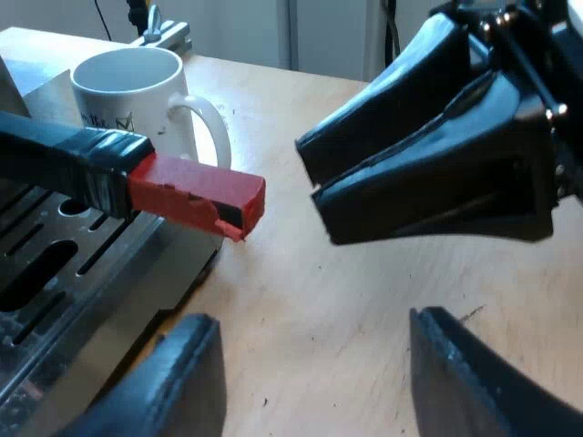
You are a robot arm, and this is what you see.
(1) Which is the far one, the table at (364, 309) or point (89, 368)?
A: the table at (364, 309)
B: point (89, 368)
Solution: A
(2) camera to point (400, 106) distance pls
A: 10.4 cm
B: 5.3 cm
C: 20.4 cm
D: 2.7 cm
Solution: C
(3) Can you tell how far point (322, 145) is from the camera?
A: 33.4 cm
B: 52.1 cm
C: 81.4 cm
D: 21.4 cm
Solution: D
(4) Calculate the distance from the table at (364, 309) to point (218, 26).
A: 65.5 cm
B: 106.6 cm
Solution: B
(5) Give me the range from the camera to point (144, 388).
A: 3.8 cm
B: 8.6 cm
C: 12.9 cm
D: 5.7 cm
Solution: B
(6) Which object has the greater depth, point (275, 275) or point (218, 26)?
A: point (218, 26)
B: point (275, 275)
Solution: A
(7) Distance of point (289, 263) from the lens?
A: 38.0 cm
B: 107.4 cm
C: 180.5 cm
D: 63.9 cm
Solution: A
